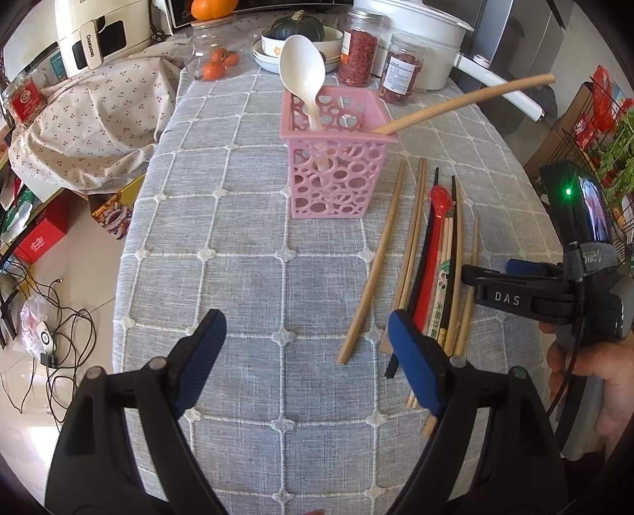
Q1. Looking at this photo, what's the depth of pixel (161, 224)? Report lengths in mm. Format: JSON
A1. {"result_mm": 219}

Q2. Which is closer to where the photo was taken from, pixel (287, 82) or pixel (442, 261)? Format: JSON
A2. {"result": "pixel (287, 82)"}

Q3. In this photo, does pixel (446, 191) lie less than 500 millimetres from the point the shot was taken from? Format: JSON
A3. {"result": true}

